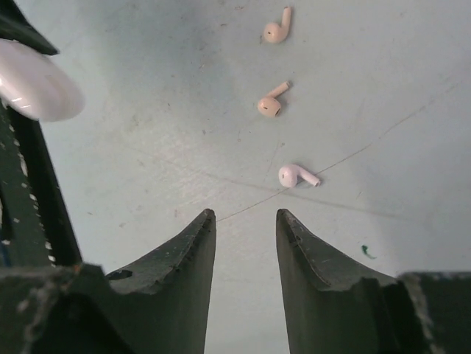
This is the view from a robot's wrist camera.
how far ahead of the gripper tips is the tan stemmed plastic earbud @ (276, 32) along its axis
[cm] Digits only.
16.2
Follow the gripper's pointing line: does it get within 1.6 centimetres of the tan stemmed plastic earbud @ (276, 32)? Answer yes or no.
No.
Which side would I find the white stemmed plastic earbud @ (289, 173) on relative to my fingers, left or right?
right
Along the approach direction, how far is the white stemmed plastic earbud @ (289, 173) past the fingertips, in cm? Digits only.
7.5
